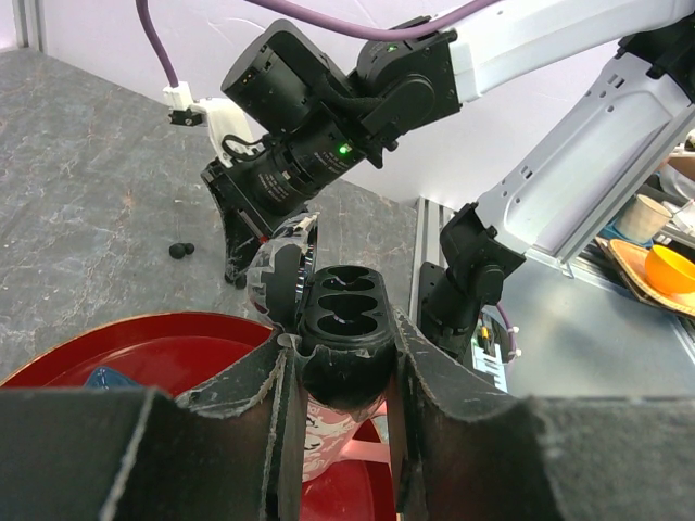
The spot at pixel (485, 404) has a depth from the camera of 6.9cm.
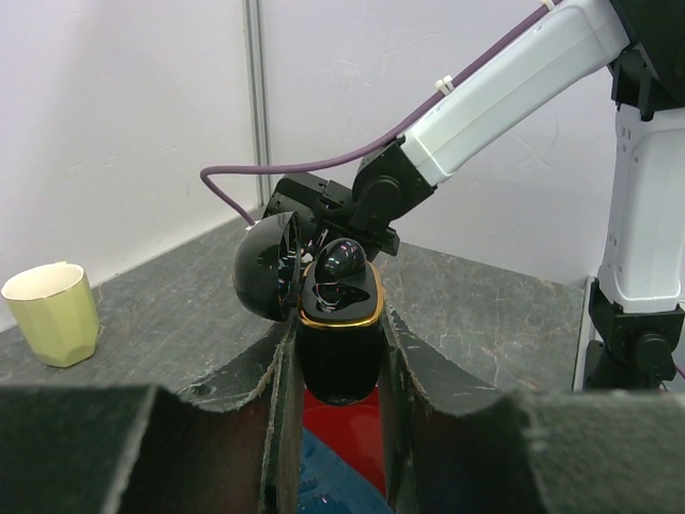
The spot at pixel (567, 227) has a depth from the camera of 73.3cm.
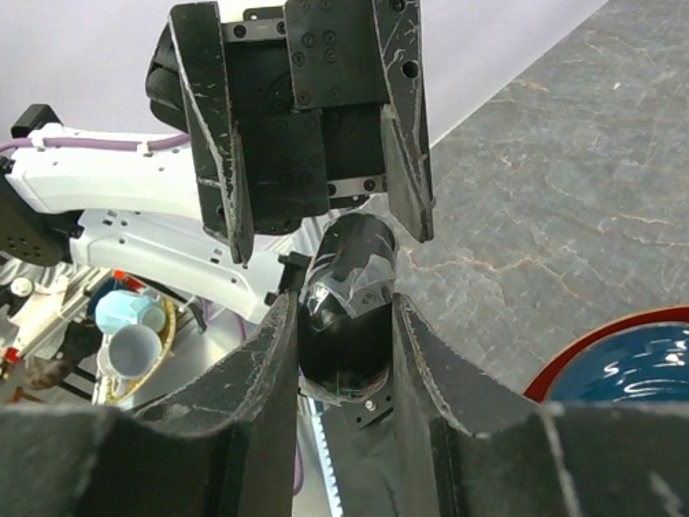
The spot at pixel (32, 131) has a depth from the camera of 43.8cm.
